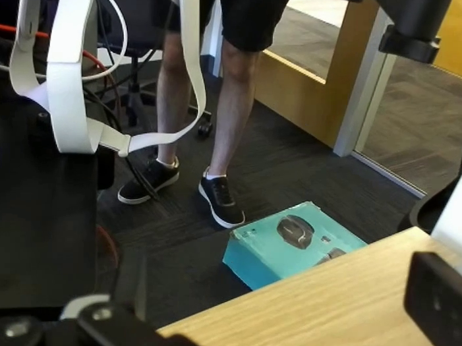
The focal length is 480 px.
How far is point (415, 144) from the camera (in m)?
2.22
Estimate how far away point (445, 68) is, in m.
2.87
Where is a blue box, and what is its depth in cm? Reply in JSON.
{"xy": [290, 242], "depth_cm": 66.9}
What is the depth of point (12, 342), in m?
0.10
